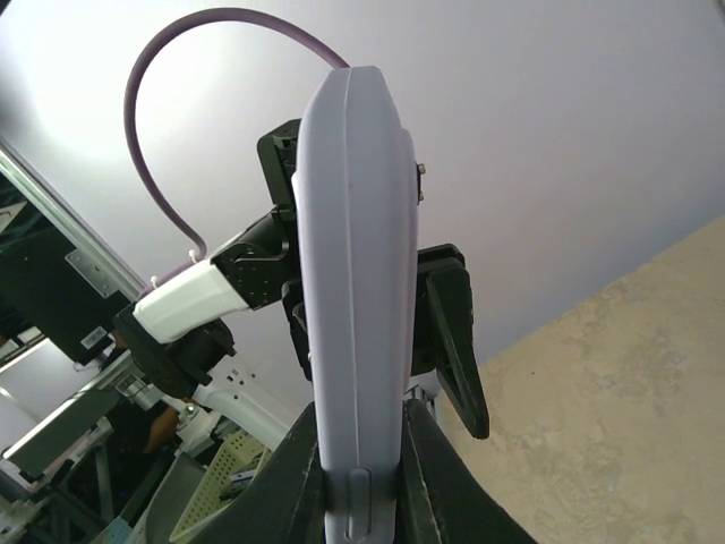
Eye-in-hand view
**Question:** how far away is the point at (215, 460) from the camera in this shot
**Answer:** 103.2cm

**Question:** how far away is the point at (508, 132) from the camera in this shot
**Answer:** 69.5cm

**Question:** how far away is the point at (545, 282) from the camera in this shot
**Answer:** 77.4cm

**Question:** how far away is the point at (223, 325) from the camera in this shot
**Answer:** 54.3cm

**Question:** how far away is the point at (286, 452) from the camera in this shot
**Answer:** 6.7cm

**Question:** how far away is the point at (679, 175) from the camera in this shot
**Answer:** 69.7cm

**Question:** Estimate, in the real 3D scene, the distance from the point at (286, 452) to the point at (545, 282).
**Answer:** 78.1cm

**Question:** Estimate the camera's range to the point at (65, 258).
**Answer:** 87.7cm

